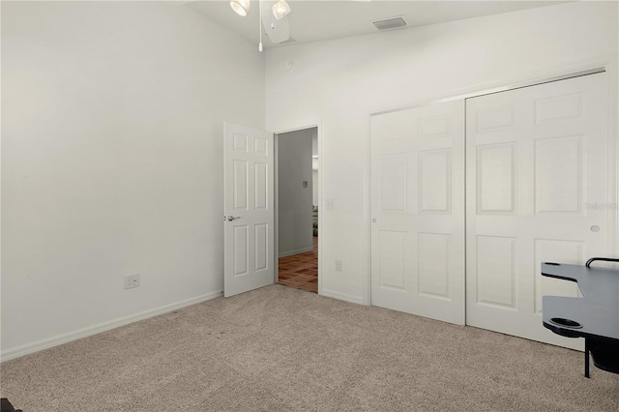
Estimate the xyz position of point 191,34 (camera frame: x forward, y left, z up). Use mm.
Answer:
(3391, 1231, 1783)

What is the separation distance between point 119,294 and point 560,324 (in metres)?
3.09

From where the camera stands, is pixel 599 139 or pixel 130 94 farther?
pixel 130 94

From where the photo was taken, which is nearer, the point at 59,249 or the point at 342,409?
the point at 342,409

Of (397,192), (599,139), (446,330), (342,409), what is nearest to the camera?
(342,409)

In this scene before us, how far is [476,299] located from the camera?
110 inches

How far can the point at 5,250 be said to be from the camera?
2.25m

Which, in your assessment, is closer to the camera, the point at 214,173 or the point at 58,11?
the point at 58,11

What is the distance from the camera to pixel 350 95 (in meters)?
3.52

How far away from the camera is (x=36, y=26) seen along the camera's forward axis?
2377 millimetres

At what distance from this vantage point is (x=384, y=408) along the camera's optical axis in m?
1.71

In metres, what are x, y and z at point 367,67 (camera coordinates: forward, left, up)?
(3.40, -0.60, 1.44)

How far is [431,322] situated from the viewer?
9.53ft

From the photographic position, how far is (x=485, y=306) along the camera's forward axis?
274cm

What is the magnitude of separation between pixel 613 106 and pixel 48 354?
4.28 m

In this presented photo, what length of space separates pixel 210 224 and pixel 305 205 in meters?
3.15

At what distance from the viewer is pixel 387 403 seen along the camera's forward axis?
5.73 ft

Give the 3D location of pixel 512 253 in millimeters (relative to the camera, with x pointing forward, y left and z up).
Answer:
(2605, -1617, -382)

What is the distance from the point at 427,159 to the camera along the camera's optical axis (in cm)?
303

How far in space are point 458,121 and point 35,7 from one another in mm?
3401

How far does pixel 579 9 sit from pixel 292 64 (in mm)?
2736

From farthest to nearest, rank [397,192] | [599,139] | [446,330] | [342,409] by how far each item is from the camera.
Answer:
1. [397,192]
2. [446,330]
3. [599,139]
4. [342,409]

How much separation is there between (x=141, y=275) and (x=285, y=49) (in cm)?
305
